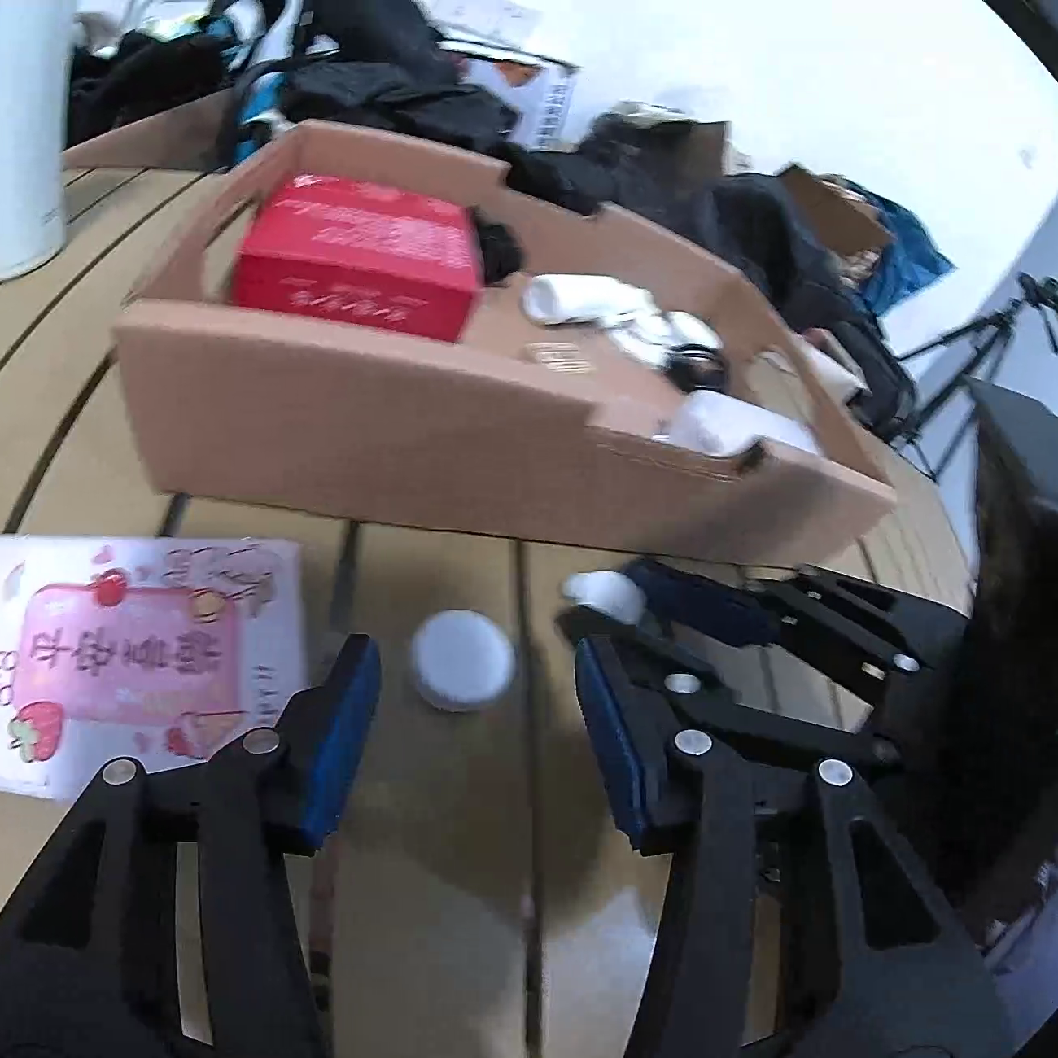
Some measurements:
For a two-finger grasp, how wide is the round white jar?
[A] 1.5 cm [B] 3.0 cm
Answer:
B
